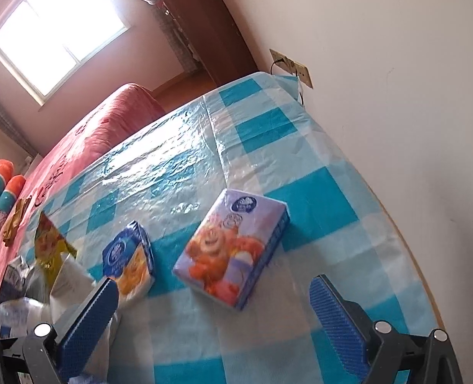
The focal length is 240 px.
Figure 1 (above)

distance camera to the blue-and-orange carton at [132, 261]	18 centimeters
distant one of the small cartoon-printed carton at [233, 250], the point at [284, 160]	The point at [284, 160]
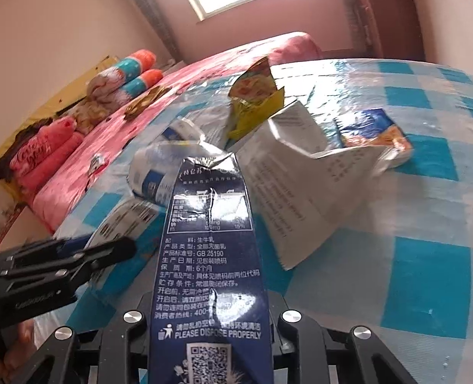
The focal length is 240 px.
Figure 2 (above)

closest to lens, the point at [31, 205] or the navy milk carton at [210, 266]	The navy milk carton at [210, 266]
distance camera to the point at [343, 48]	199 centimeters
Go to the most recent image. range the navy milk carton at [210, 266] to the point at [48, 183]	177 centimeters
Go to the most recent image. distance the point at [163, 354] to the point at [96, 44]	316 centimeters
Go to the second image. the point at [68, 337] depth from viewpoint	5 centimeters
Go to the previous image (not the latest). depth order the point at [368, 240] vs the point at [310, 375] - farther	The point at [368, 240]
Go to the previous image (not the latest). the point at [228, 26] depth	121 centimeters
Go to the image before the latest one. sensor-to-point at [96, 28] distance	174 centimeters
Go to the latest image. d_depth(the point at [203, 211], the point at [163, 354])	5 centimeters
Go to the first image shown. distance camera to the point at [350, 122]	63 centimeters
